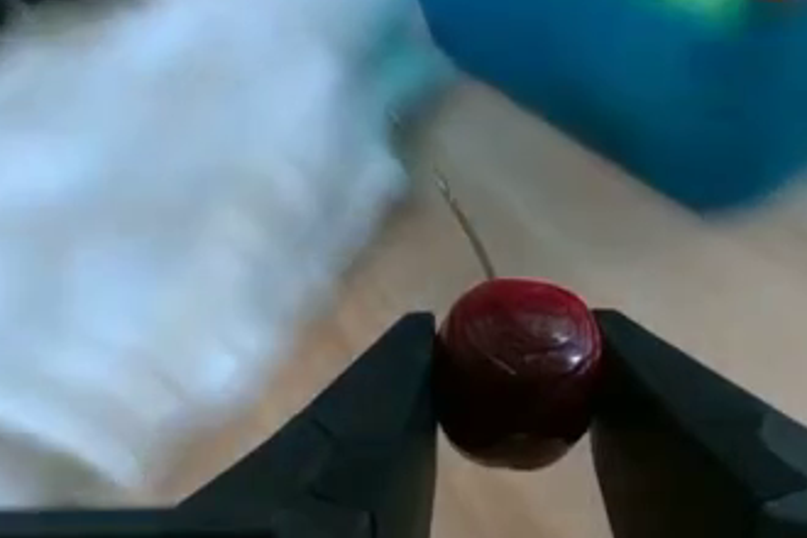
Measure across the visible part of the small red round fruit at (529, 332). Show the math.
Real size ≈ 1.9 cm
Edge pixels: (441, 327), (602, 337)
Size in the image = √((602 − 441)² + (337 − 327)²) = 161 px
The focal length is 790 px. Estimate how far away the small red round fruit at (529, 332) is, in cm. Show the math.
Depth = focal length × real size ÷ size in the image = 790 × 1.9 ÷ 161 = 9.3 cm
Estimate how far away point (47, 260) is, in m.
0.234
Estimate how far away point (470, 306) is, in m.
0.095
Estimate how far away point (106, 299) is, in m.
0.198
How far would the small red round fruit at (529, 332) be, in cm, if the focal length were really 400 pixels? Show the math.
Depth = focal length × real size ÷ size in the image = 400 × 1.9 ÷ 161 = 4.7 cm
